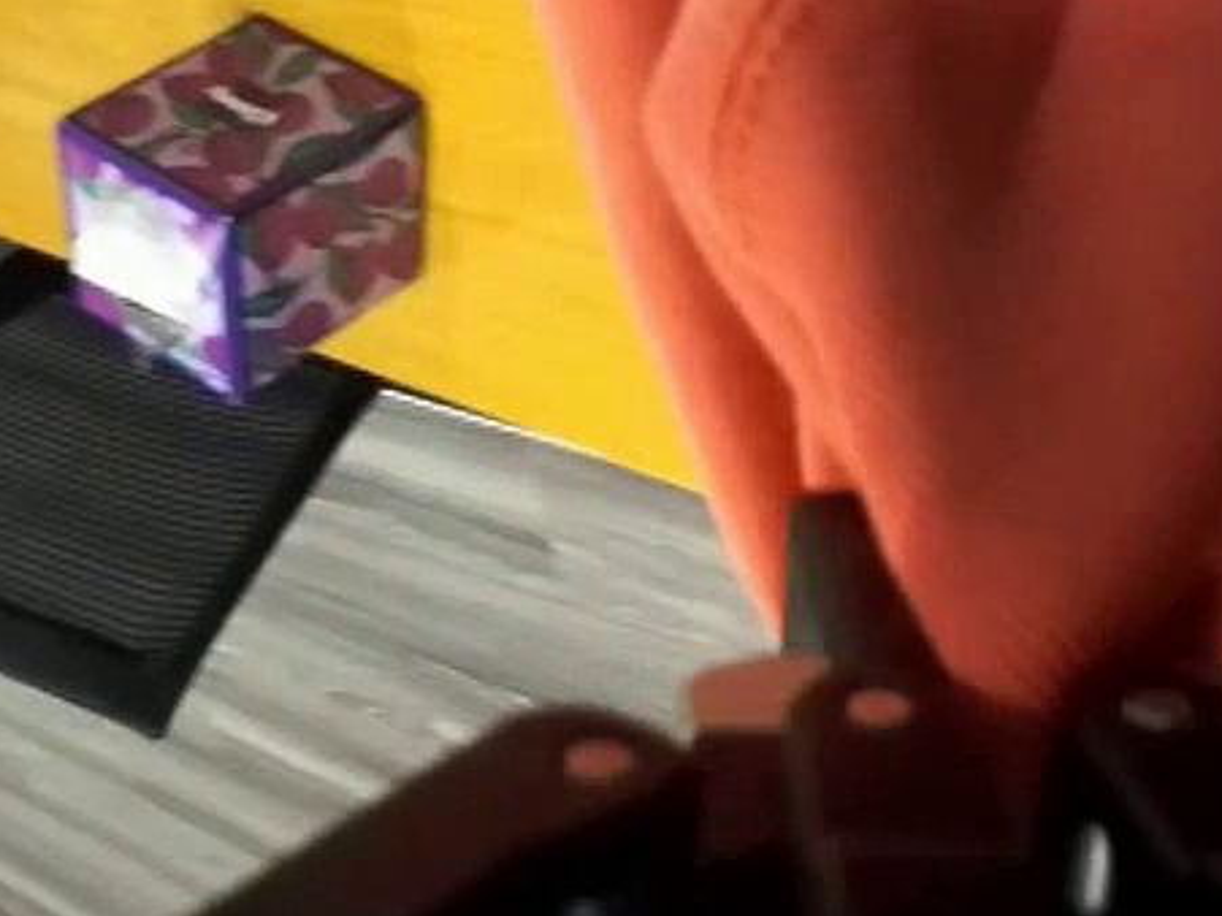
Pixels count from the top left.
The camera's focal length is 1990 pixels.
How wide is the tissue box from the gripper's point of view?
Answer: 7.4 in
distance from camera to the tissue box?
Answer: 35.3 in
